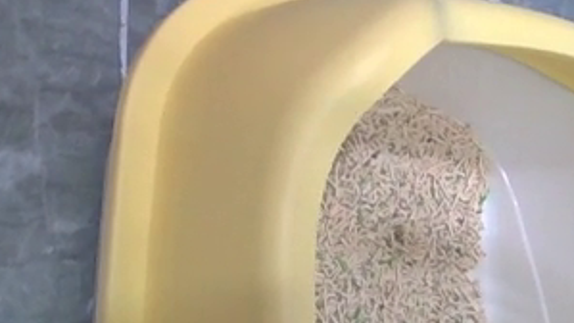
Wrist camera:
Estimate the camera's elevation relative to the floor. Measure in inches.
12.0
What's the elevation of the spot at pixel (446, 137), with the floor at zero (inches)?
0.6
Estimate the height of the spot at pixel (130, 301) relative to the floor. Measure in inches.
3.2
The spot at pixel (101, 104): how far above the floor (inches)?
0.0
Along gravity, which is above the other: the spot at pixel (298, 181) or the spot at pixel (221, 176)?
spot at pixel (298, 181)
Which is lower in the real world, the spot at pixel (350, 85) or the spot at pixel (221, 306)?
spot at pixel (221, 306)
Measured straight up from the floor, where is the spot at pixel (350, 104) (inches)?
5.9
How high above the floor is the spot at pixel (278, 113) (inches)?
5.3
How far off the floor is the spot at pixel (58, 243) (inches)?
0.0
